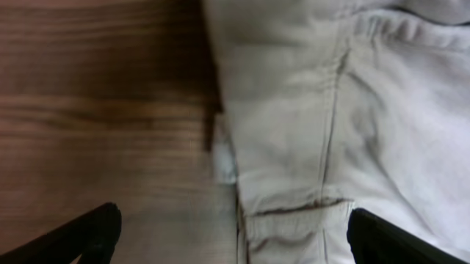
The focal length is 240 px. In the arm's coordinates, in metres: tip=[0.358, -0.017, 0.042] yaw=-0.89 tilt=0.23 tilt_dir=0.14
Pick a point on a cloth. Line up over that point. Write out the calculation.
Cloth: at (345, 70)
Spot straight below the gripper: (224, 166)
Error right in the picture: about 0.070 m
Error up in the picture: about 0.058 m
Picture right, in the arm's axes = (cos(yaw), sin(yaw)) = (cos(-0.89), sin(-0.89)) = (0.629, -0.777)
Picture up, in the arm's axes = (-sin(yaw), cos(yaw)) = (0.777, 0.629)
Move = error right * picture right + error up * picture up = 0.070 * (0.629, -0.777) + 0.058 * (0.777, 0.629) = (0.089, -0.018) m
Target = tip + move = (0.358, -0.017) + (0.089, -0.018) = (0.447, -0.035) m
Length of the move = sqrt(0.089^2 + (-0.018)^2) = 0.091 m
Lined up to begin with (within 0.02 m)? 0.091 >= 0.02, so no
